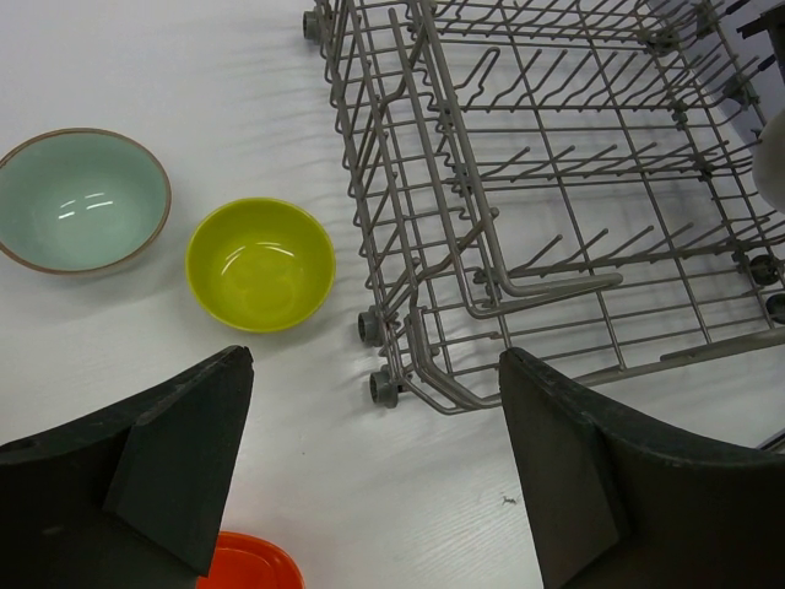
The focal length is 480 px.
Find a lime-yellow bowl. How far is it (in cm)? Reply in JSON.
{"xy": [261, 263], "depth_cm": 41.3}
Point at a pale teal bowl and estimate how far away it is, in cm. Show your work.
Position in the image: (80, 200)
Edges: (85, 129), (85, 270)
Size in pixels = 270 - 129 = 141 px
Physical size ≈ 10.7 cm
Distance from the camera = focal length × physical size / size in pixels = 480 × 10.7 / 141 = 36.4 cm
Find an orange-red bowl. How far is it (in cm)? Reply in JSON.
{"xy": [252, 568], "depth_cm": 33.9}
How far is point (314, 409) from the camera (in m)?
0.391
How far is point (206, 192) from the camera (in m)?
0.432
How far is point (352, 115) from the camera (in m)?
0.472
